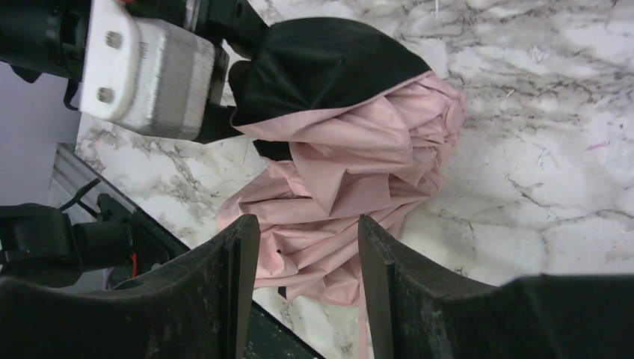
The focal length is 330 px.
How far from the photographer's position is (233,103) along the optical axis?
0.352 m

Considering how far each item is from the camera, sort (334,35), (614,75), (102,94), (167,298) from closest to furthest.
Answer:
(167,298)
(102,94)
(334,35)
(614,75)

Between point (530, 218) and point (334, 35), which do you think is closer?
point (334, 35)

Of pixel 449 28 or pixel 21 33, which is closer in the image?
pixel 21 33

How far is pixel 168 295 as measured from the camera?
0.206ft

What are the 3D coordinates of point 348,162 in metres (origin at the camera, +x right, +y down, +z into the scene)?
(0.015, -0.010, 0.167)

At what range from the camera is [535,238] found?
0.202 meters

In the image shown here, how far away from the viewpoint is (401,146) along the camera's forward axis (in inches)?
5.83

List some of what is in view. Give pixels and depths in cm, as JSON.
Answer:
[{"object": "crumpled pink umbrella", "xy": [351, 172], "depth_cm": 17.0}]

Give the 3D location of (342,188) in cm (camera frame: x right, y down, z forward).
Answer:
(1.3, 0.4, 18.5)

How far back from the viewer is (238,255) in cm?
11.1

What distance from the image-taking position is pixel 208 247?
0.102m

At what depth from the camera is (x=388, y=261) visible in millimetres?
89

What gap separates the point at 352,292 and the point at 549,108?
0.189 m

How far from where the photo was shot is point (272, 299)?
316 mm

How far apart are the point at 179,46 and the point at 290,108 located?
5.6 cm

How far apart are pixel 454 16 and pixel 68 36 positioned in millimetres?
244

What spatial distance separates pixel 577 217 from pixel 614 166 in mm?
34
